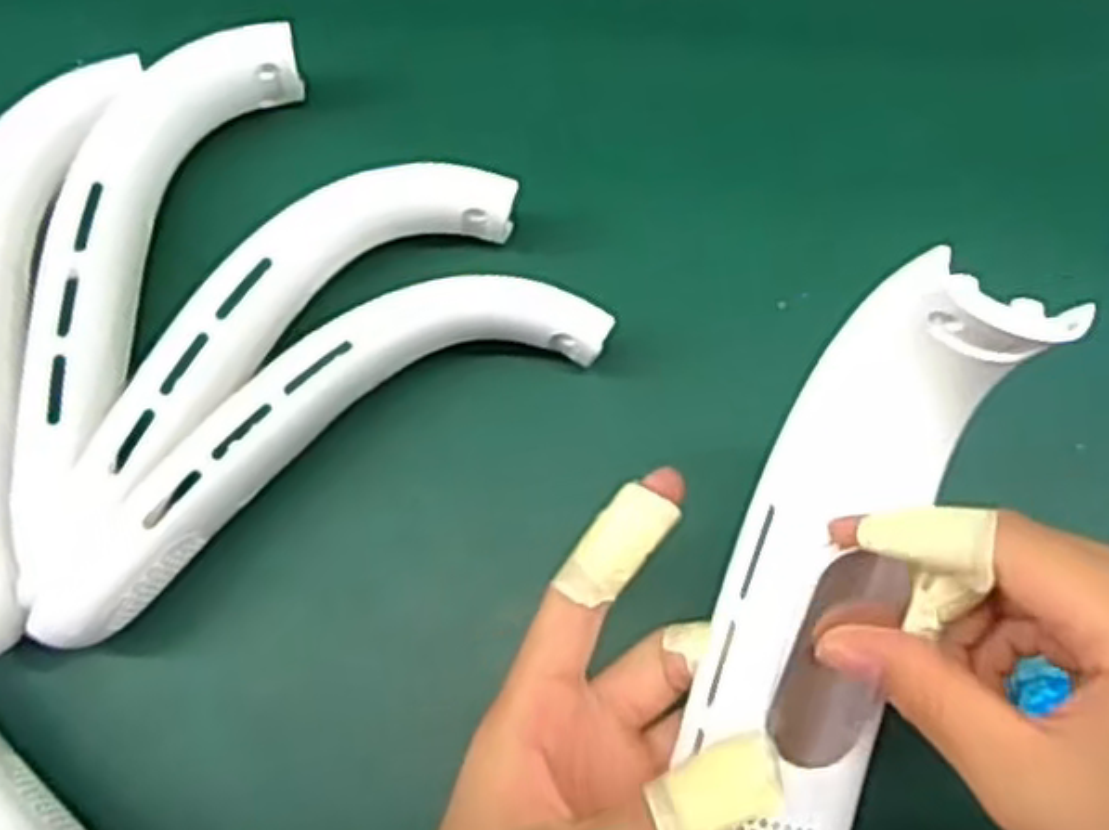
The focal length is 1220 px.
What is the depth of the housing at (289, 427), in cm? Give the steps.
Opposite edges: (26, 630), (596, 304)
Real size ≈ 21.9 cm
Size in pixels = √((596 − 26)² + (630 − 304)²) = 657 px
Depth = focal length × real size ÷ size in pixels = 1220 × 21.9 ÷ 657 = 40.7 cm
